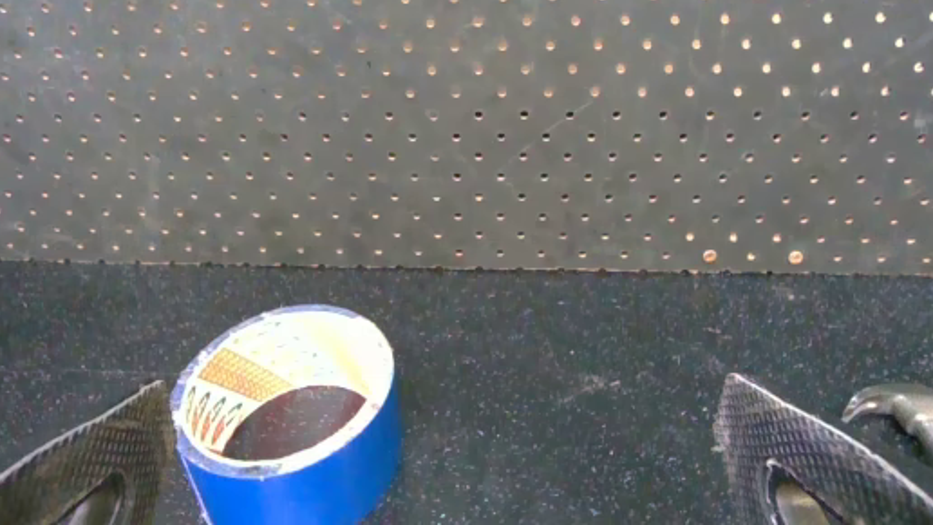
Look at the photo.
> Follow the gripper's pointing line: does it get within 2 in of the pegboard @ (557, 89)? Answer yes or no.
No.
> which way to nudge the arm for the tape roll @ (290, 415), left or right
left
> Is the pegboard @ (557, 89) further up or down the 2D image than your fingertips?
Up.
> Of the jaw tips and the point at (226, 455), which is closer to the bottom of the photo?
The point at (226, 455).
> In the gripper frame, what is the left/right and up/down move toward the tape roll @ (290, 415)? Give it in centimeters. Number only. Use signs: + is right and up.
-7.8, -15.4
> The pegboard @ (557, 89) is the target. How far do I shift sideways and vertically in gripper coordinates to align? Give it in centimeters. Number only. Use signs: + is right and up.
5.8, -2.6
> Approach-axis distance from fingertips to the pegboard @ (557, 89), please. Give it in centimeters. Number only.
24.9
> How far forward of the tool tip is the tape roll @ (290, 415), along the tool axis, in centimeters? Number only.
13.1
